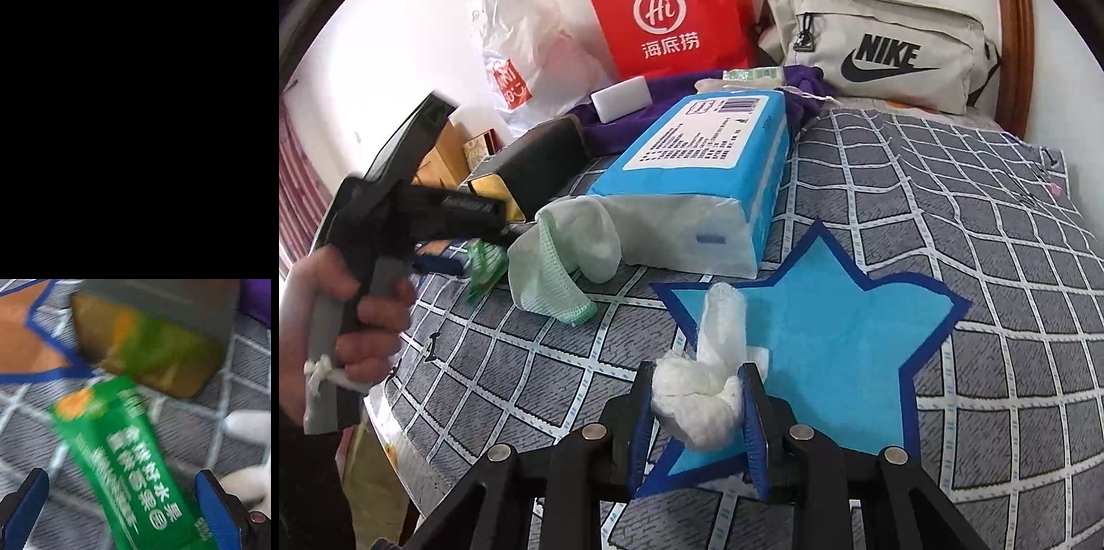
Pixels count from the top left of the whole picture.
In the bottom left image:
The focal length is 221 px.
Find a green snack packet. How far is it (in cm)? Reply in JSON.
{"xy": [122, 470], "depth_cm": 10.6}
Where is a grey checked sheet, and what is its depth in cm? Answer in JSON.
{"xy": [11, 452], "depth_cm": 11.6}
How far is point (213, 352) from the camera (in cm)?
8.4
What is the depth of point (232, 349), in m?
0.152
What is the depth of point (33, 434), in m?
0.122
